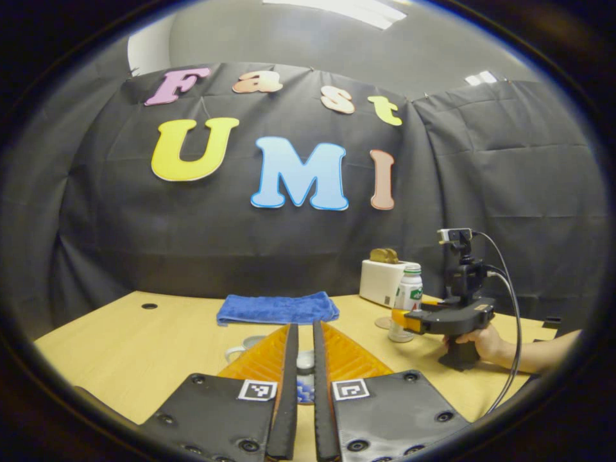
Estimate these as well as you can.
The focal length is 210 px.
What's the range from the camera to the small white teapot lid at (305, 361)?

Depth: 3.0in.

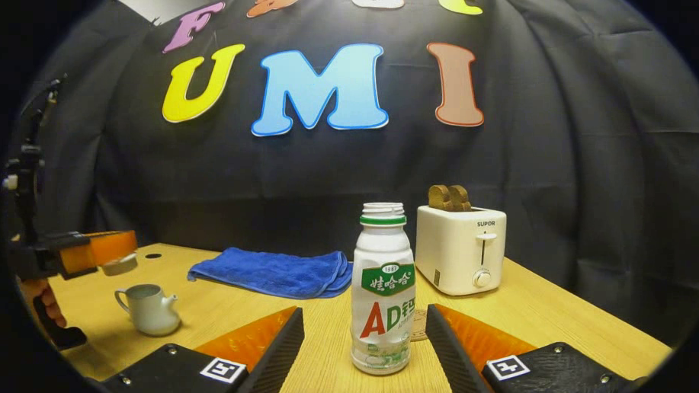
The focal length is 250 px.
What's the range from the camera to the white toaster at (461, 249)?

Depth: 13.8in.

